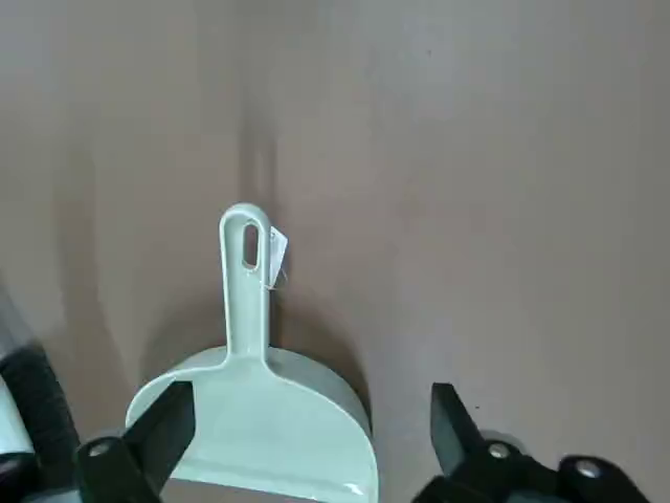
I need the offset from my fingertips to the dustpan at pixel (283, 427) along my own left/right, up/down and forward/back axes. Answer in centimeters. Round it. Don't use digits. left by five centimetres, down by fourteen centimetres, forward by twenty-one centimetres
